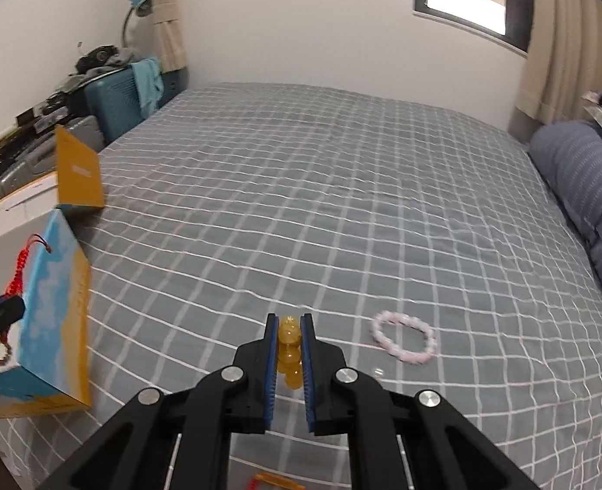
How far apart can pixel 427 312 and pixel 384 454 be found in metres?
0.295

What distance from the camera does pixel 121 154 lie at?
0.651 metres

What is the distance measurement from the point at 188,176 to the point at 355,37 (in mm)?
823

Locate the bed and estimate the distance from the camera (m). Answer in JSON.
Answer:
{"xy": [328, 191], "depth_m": 0.499}

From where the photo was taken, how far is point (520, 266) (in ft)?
1.223

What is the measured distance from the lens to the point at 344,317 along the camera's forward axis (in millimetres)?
293

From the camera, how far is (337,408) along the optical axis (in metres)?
0.062

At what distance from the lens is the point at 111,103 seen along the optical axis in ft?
2.277

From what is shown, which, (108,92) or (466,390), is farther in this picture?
(108,92)

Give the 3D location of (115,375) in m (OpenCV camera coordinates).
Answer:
(-0.203, 0.140, 0.214)

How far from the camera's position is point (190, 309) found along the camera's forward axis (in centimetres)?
28.8

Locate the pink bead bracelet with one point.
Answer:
(404,342)

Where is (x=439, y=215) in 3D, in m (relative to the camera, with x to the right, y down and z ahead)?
(0.268, -0.058, 0.467)

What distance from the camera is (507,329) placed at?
27.4 centimetres

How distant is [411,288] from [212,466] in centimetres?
33.6

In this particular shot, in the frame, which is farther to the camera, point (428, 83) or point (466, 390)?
point (428, 83)

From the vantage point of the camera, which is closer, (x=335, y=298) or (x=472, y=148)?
(x=335, y=298)

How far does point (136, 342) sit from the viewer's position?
0.248 m

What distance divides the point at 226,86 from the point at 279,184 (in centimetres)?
77.3
